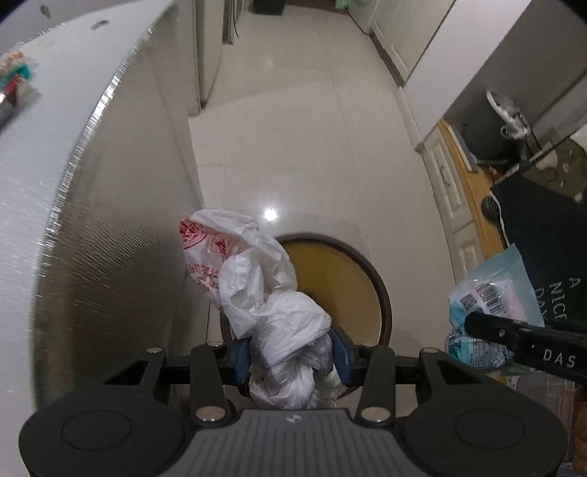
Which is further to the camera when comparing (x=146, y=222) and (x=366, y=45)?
(x=366, y=45)

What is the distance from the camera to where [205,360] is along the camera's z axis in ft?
0.281

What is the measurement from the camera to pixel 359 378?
0.094 meters

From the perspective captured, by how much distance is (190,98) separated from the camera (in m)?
1.048

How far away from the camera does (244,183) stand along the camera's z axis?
40.56 inches

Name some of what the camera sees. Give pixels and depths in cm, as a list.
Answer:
- round bin (368, 278): 42.0 cm
- knotted white plastic bag (264, 293): 13.4 cm
- table (69, 182): 13.7 cm

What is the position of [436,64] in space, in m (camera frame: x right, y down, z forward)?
(0.698, -0.886, 1.051)

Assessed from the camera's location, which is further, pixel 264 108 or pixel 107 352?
pixel 264 108

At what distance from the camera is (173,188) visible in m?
0.388

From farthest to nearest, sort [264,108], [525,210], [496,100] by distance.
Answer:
[264,108] → [496,100] → [525,210]

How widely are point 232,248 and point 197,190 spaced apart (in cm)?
45.1

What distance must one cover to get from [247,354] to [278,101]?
1351 millimetres

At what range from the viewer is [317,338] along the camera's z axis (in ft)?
0.400

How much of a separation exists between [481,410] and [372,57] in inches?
86.19

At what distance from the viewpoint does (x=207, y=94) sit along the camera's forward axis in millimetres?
1129

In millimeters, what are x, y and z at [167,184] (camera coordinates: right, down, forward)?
(-176, -79, 360)

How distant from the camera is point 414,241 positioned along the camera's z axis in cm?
107.4

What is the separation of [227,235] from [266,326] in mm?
50
